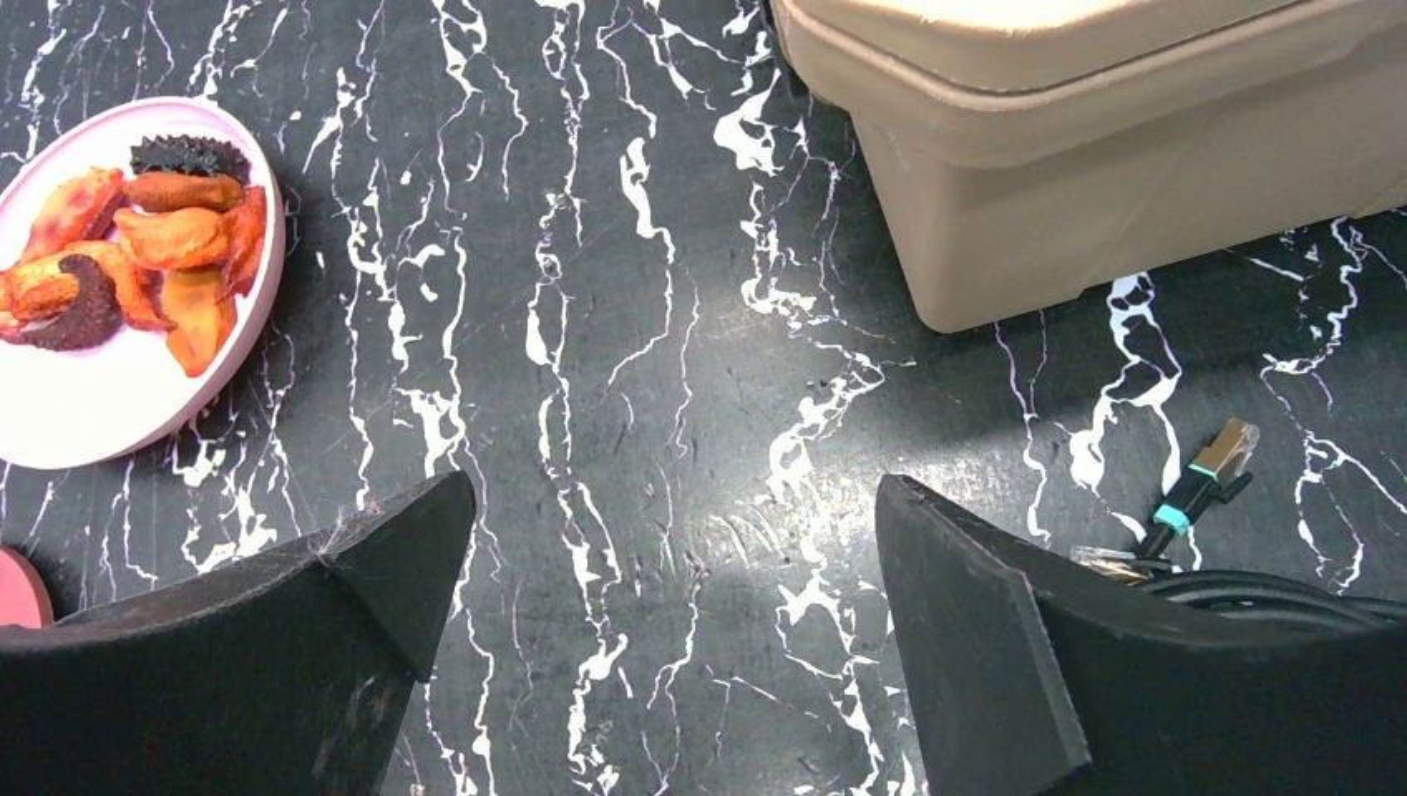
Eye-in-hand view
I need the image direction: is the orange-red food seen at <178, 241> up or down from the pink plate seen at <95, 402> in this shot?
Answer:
up
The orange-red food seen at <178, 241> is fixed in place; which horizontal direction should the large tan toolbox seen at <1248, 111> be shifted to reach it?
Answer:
left
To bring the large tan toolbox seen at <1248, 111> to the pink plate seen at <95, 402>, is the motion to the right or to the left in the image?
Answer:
left
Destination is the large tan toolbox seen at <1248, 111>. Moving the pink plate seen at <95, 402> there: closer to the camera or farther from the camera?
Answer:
closer
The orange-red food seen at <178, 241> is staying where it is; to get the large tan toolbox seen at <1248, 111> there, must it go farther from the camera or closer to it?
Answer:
farther
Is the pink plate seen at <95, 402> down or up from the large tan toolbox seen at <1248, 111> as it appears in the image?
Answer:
down
